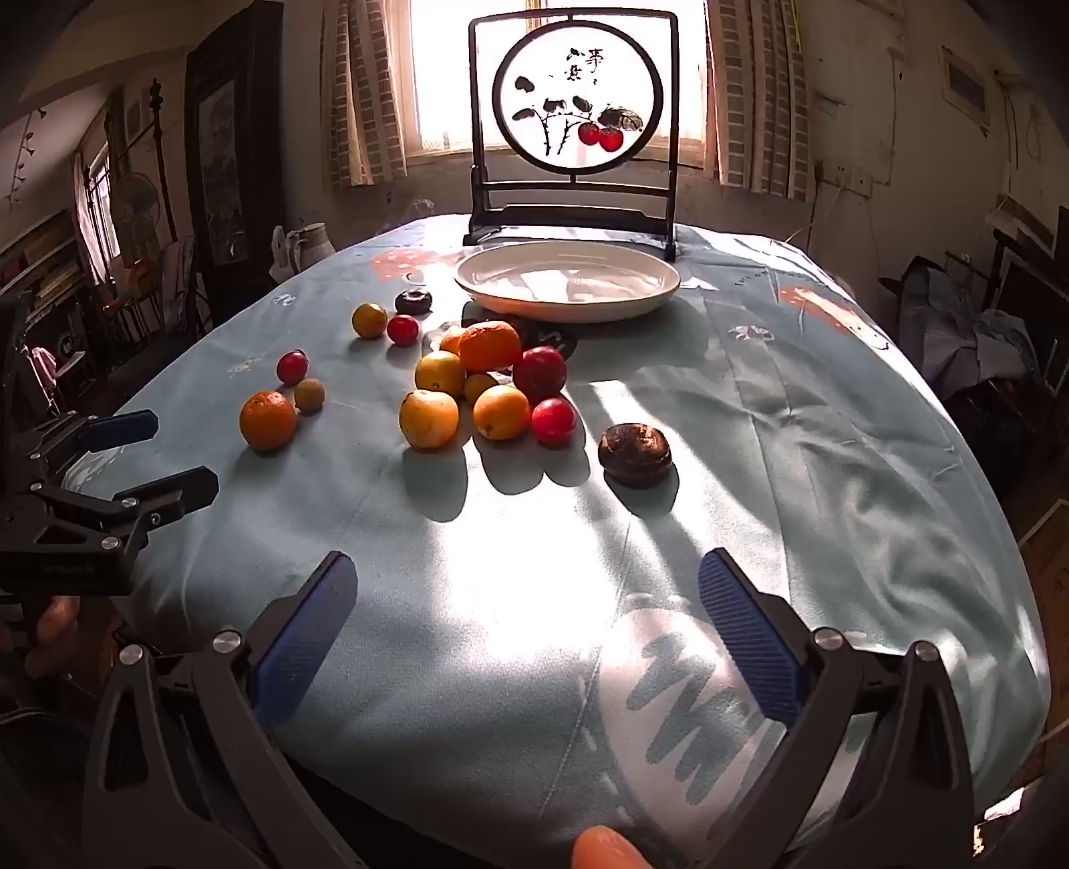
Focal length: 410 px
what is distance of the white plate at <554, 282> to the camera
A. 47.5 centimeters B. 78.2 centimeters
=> A. 47.5 centimeters
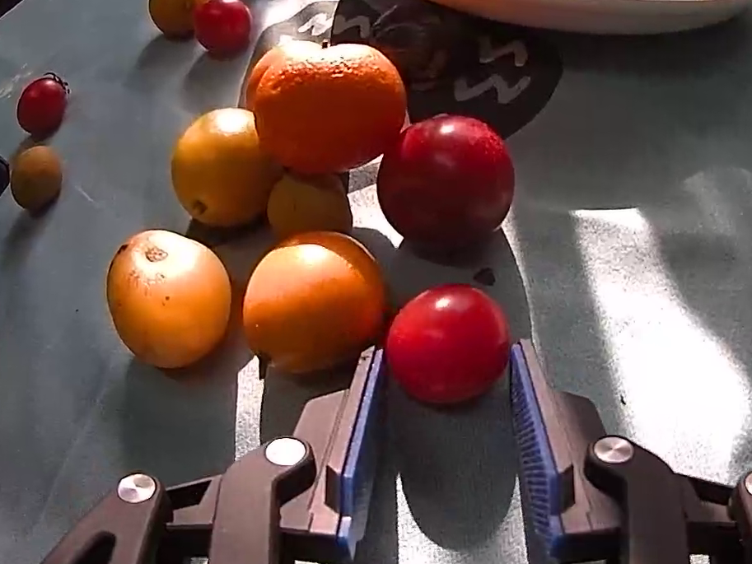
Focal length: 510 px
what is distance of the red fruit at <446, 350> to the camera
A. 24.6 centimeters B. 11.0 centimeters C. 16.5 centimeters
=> B. 11.0 centimeters
